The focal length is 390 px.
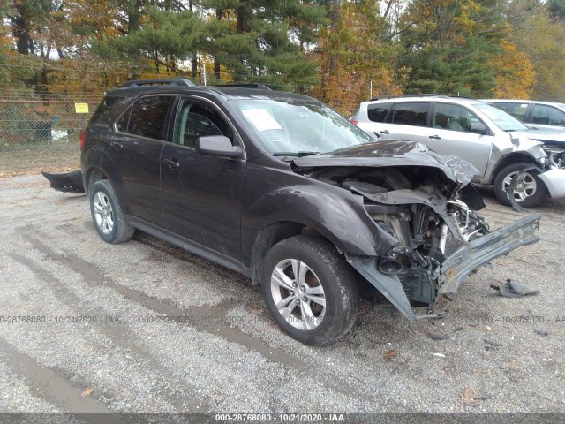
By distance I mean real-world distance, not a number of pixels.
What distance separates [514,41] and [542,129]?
32724 mm

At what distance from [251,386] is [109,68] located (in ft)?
45.0

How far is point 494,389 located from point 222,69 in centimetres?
1416

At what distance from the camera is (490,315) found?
3279 millimetres

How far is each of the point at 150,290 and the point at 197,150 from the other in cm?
149

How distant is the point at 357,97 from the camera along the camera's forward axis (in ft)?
64.0

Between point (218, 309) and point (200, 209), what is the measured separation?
89cm

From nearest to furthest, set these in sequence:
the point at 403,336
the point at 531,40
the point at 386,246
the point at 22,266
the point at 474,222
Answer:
the point at 386,246 → the point at 403,336 → the point at 474,222 → the point at 22,266 → the point at 531,40

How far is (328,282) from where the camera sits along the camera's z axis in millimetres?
2607

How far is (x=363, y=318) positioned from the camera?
325 cm

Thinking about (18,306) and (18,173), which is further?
(18,173)

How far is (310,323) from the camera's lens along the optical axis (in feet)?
9.20

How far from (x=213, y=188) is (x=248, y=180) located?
41 cm

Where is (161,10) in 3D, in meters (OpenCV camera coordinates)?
(-4.07, -6.77, 12.98)

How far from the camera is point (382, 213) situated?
2.76 m

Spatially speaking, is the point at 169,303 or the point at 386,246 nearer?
the point at 386,246

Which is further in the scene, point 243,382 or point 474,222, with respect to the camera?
point 474,222

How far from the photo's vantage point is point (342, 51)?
19062 millimetres

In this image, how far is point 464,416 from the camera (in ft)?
7.34

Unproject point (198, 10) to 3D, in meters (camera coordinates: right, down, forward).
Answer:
(-3.28, -7.84, 15.04)

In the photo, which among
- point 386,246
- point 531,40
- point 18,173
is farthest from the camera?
point 531,40

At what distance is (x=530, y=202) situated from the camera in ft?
21.6

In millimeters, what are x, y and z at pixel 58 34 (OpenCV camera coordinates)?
(-8698, -6914, 15039)
